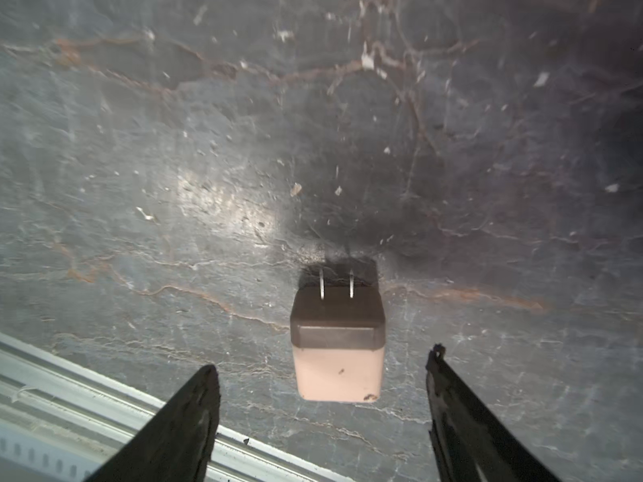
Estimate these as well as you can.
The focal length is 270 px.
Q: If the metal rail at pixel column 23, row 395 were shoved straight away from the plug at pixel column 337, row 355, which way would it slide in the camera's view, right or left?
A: left
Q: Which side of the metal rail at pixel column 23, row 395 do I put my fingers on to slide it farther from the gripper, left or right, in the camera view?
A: right
